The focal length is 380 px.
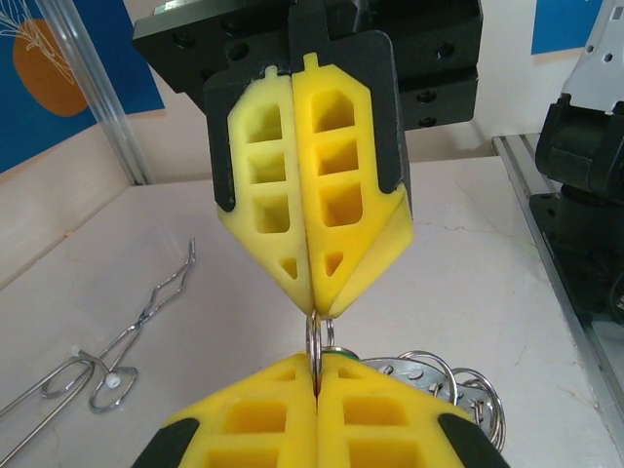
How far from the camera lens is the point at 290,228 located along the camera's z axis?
9.8cm

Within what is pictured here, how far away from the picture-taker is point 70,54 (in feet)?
2.311

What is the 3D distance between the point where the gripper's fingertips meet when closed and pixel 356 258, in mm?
30

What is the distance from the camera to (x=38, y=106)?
653mm

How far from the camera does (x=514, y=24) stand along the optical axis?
0.550 m

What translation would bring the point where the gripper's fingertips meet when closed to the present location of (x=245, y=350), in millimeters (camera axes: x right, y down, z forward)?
(-66, 76, 271)

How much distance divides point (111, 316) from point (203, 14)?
0.426m

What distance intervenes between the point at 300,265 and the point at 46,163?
74.1 cm

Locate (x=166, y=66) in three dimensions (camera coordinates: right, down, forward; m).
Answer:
(-0.046, -0.052, 0.119)

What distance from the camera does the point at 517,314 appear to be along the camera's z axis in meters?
0.336

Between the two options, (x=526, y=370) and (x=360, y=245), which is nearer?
(x=360, y=245)

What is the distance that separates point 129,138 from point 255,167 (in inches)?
31.99

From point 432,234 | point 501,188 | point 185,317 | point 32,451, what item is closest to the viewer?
point 32,451

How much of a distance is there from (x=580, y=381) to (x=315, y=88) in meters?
0.303

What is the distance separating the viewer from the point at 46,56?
670mm

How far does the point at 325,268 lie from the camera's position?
3.77 inches

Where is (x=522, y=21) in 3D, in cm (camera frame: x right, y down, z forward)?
(30.2, -30.5, 54.6)

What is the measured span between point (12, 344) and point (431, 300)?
47.1cm

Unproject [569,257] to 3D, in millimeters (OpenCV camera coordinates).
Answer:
(250, 24, 369)

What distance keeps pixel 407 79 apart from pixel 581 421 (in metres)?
0.263

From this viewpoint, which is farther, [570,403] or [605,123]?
[605,123]

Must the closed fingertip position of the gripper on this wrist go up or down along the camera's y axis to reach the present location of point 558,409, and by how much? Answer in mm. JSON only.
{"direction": "down", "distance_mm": 87}

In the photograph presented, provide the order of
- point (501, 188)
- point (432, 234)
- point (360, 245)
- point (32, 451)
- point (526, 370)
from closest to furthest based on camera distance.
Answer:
point (360, 245) → point (526, 370) → point (32, 451) → point (432, 234) → point (501, 188)

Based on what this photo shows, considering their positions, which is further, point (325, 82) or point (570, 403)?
point (570, 403)

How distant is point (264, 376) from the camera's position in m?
0.080

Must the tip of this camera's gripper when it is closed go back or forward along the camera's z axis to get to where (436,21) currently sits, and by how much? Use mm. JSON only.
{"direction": "forward", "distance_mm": 19}

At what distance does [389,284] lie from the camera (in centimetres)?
40.0
